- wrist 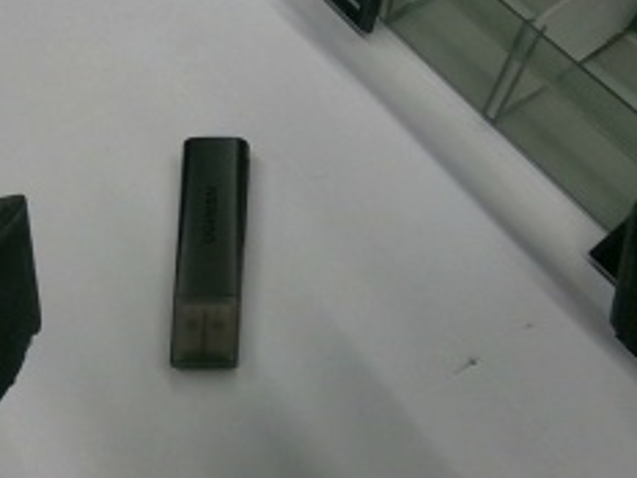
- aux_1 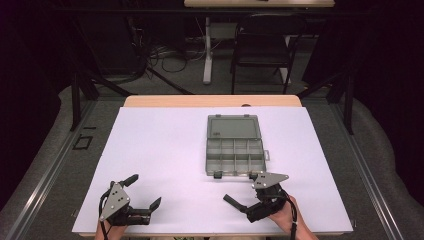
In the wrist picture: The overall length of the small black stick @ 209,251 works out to 60 mm.
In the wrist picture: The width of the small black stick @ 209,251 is 17 mm.
